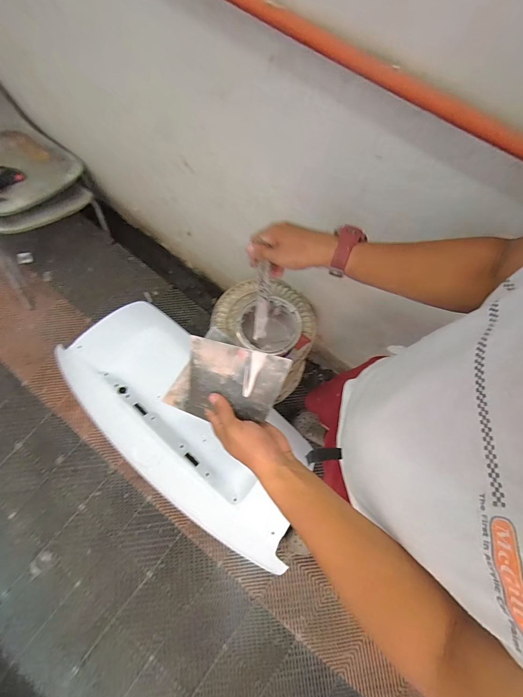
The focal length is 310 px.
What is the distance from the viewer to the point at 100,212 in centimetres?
156.3

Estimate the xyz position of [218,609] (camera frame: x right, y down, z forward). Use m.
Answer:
(-0.170, 1.033, 1.222)

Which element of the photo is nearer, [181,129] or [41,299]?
[181,129]

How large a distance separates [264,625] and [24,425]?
132.6cm

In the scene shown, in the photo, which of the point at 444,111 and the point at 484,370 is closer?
the point at 484,370

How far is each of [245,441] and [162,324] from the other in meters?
0.76

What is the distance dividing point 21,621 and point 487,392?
177.3cm

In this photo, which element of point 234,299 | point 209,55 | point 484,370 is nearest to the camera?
point 484,370

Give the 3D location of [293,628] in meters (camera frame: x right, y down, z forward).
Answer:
(0.124, 1.093, 1.206)

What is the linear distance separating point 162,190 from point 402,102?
89.2cm

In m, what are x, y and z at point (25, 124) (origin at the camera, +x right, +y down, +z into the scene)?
(-1.025, -0.976, 1.342)

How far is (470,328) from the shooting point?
1.030 feet

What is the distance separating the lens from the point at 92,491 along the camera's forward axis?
132.8cm

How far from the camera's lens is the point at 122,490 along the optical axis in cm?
133.4

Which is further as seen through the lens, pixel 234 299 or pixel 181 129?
pixel 234 299

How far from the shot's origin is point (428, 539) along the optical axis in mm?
287

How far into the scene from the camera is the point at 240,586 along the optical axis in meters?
1.25

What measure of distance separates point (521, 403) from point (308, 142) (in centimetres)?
49.5

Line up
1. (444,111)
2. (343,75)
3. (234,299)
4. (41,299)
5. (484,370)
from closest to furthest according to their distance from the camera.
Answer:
1. (484,370)
2. (444,111)
3. (343,75)
4. (234,299)
5. (41,299)

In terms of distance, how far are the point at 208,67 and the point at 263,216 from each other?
0.31m

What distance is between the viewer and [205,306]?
188.3 centimetres

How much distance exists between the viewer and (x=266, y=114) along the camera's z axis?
0.51 metres

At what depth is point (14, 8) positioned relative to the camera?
711 millimetres
